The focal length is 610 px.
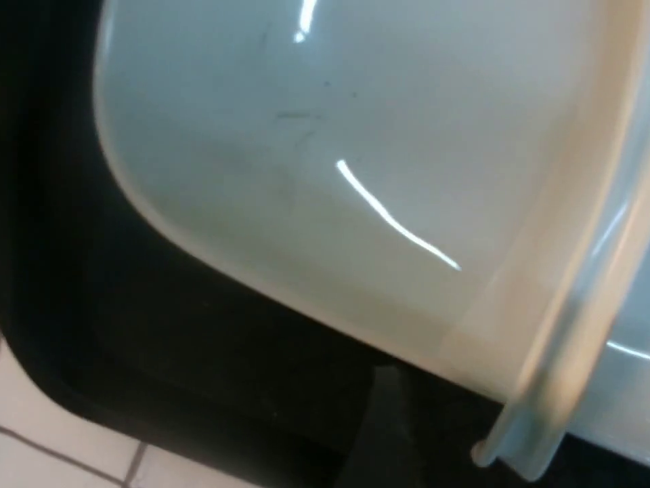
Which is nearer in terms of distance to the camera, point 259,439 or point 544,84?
point 544,84

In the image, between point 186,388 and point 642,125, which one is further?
point 186,388

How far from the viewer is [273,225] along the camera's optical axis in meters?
0.145

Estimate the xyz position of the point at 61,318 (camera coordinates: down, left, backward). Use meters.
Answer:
(0.018, 0.065, -0.152)

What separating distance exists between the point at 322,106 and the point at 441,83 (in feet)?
0.086

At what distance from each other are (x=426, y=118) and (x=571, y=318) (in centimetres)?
5.7

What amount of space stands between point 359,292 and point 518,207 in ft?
0.138

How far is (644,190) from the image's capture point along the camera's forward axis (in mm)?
135

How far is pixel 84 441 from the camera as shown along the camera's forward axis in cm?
17.3

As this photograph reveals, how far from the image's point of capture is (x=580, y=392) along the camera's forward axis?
5.58 inches

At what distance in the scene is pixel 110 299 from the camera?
0.509 ft

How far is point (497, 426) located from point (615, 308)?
40mm

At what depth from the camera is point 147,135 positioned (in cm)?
13.9

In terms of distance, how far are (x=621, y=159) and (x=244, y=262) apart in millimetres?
88

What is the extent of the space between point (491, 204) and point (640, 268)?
0.124 feet

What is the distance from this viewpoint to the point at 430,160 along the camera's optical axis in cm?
13.8

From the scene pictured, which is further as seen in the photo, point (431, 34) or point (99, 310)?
point (99, 310)

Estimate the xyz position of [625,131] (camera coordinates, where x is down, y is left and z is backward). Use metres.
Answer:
(-0.024, -0.065, -0.132)

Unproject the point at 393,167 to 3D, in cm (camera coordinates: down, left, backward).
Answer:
(-1.7, -1.5, -14.0)

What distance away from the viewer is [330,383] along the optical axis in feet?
0.520

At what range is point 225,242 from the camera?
0.483 feet
